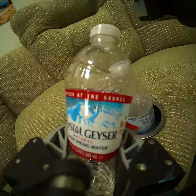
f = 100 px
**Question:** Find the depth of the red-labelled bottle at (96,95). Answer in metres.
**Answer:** 0.067 metres.

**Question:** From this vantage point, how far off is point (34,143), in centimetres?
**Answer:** 6.8 centimetres.

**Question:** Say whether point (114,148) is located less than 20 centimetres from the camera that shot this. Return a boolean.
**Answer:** True

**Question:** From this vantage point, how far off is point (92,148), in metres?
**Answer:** 0.071 metres.

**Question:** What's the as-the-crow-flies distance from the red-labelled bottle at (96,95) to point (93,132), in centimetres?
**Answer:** 2.7 centimetres.

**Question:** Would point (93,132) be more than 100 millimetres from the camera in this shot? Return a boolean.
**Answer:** False

